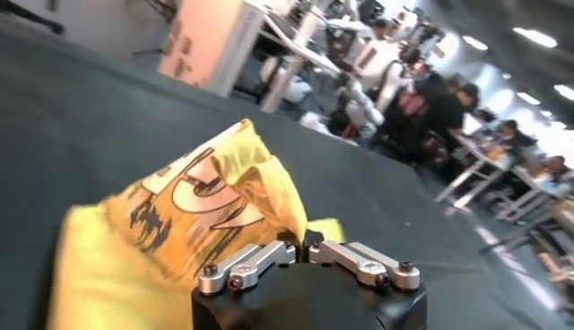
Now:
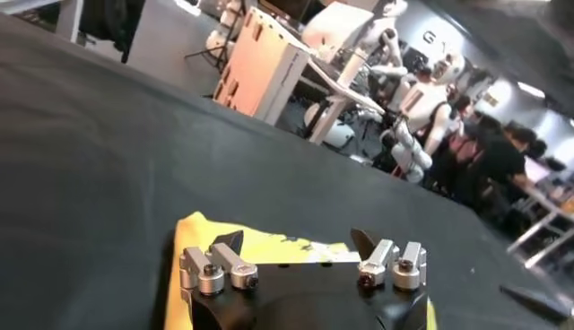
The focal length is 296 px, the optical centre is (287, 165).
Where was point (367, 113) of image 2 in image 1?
[323, 70]
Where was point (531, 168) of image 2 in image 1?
[468, 120]
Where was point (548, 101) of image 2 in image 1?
[488, 55]
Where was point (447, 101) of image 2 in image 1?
[398, 59]
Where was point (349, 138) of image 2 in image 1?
[306, 94]
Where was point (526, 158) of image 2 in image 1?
[465, 111]
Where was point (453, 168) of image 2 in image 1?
[401, 122]
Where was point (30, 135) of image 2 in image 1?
out of view
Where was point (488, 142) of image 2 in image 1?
[433, 97]
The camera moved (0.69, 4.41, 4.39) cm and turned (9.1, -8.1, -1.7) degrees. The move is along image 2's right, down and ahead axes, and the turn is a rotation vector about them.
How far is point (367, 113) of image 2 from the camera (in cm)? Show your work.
Match in image 1: (323, 70)
Lens distortion: small
Without the rotation = (323, 70) rotated by (-9.1, 8.1, 1.7) degrees = (367, 120)
Disparity in y = 120 - 113 = 7 px, too small to triangulate
Depth ≈ 234.6 cm
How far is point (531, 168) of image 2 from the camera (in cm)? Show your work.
Match in image 1: (468, 120)
Lens distortion: small
Without the rotation = (468, 120) rotated by (-9.1, 8.1, 1.7) degrees = (530, 172)
Disparity in y = 172 - 168 = 4 px, too small to triangulate
Depth ≈ 307.8 cm
